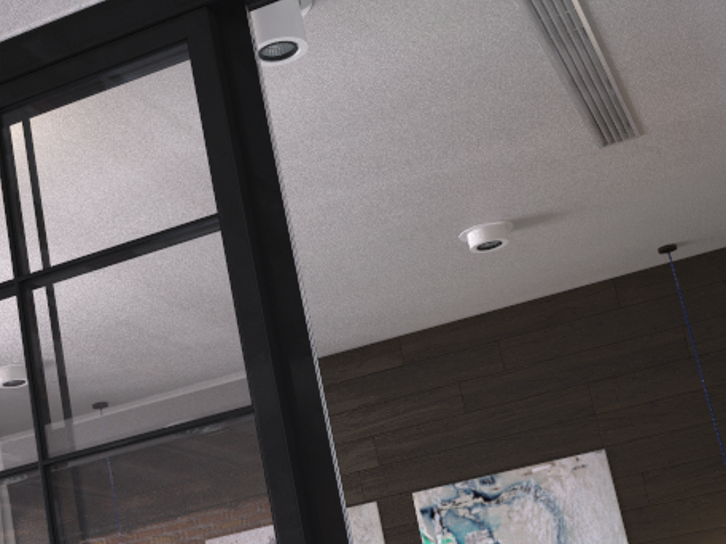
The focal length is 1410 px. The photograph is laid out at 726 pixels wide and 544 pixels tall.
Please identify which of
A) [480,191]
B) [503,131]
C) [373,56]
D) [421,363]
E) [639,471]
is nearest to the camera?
[373,56]

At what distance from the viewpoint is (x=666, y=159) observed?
5292mm

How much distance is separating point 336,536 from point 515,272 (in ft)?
12.9

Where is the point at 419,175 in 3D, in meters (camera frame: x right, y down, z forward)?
(0.19, -0.33, 4.93)

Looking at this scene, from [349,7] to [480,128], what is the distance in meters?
1.07

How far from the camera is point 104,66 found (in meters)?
2.80

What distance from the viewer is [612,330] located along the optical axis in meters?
6.66

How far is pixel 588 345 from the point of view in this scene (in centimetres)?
668

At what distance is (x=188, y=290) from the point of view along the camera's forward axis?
2.65 m

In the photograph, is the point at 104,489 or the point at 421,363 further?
the point at 421,363

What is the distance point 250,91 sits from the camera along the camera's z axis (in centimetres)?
274

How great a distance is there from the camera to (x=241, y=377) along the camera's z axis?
2571mm

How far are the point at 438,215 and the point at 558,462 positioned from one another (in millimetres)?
1743

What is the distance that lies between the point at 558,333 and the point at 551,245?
2.68 feet

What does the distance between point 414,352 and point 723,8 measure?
3.09m

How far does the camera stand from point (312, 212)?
16.6 feet

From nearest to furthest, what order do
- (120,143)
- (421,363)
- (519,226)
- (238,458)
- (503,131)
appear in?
1. (238,458)
2. (120,143)
3. (503,131)
4. (519,226)
5. (421,363)

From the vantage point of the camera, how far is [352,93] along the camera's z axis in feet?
13.7

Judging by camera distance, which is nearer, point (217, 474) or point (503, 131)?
point (217, 474)

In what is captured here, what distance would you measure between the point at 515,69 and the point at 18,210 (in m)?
1.89

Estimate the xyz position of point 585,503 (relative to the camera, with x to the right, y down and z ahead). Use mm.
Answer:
(1001, 1053, 6512)

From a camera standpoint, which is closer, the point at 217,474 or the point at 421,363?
the point at 217,474

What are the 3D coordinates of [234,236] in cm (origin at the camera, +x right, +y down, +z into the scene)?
(-24, -7, 263)
